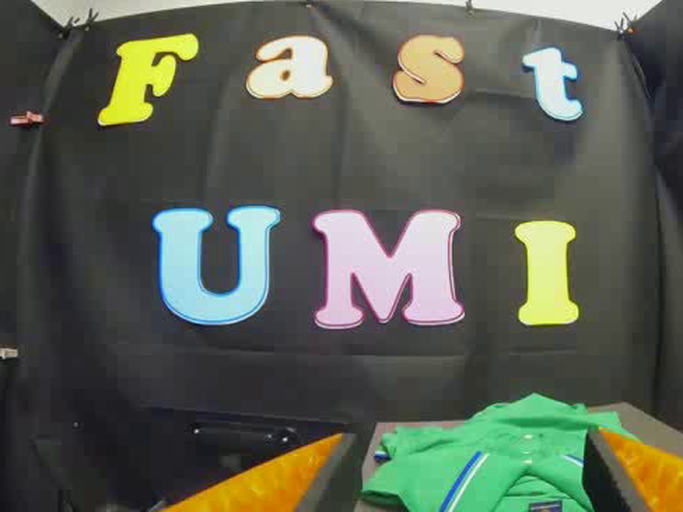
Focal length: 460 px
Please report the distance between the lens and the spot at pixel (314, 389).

1099 millimeters.

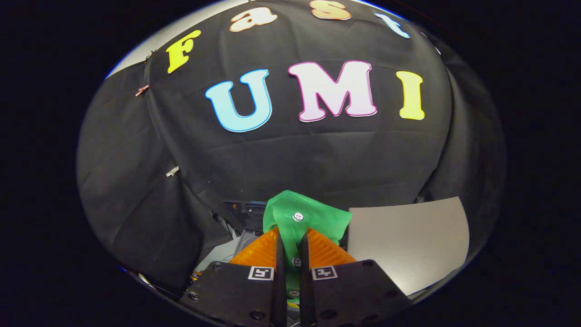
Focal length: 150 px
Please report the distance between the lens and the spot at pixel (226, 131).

684 millimeters.

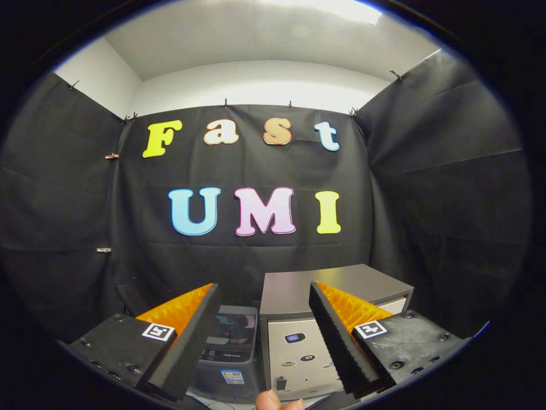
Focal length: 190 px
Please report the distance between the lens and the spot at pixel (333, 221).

1038 millimeters.

